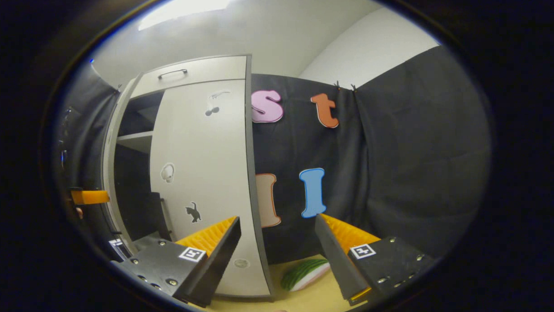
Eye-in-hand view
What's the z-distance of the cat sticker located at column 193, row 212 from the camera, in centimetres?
The camera is 26.9 cm from the cat sticker located at column 193, row 212.

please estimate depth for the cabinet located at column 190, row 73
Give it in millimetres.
About 327 mm from the camera.

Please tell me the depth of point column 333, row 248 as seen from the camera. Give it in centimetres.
I'd say 8.5 cm.

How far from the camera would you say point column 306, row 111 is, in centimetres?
The camera is 78.0 cm from point column 306, row 111.

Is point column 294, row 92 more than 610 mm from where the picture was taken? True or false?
true

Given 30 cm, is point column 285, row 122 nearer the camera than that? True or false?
false

